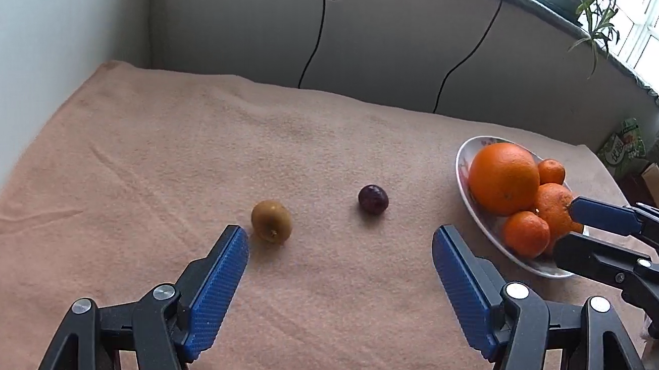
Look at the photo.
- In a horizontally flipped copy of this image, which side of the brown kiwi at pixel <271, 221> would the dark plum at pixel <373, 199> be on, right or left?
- left
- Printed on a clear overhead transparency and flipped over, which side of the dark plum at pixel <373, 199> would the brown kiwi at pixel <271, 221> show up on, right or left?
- right
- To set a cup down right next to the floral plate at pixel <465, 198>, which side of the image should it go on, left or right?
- right
